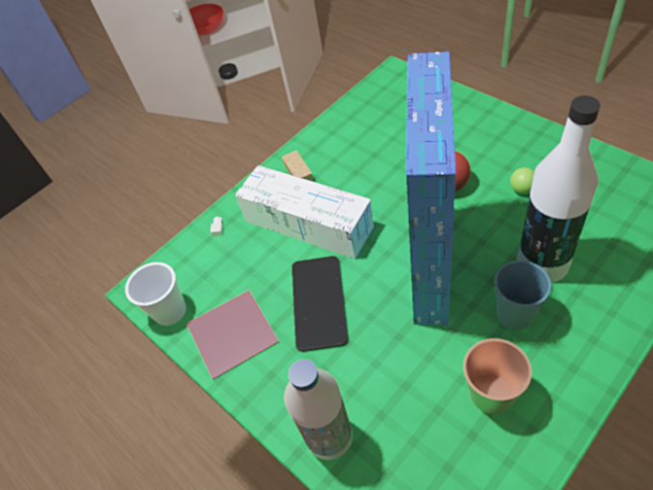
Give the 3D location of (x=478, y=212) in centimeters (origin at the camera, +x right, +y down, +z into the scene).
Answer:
(24.9, -5.3, 93.3)

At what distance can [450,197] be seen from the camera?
0.602m

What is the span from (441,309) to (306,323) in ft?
0.652

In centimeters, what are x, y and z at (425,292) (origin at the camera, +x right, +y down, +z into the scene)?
(13.0, 6.2, 75.5)

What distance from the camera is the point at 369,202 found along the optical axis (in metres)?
0.893

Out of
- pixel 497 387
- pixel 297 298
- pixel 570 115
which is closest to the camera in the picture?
pixel 570 115

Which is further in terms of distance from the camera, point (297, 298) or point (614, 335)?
point (297, 298)

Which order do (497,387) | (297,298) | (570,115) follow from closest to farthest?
(570,115) < (497,387) < (297,298)

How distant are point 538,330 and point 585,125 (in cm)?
30.1

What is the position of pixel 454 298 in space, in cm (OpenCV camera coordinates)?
(18.9, 8.0, 84.3)

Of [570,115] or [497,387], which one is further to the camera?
[497,387]

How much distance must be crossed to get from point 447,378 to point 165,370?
1.217 m

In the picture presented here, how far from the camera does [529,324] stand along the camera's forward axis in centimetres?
79.1

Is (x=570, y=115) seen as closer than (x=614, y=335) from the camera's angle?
Yes

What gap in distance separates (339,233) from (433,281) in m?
0.195

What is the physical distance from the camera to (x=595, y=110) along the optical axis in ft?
2.013

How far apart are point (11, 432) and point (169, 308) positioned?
3.993 feet

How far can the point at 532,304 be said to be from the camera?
0.727m

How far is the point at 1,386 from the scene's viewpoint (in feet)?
5.998

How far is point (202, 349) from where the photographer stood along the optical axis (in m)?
0.851

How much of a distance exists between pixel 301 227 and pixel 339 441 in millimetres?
349

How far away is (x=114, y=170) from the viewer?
7.756 ft

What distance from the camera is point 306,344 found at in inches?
32.47
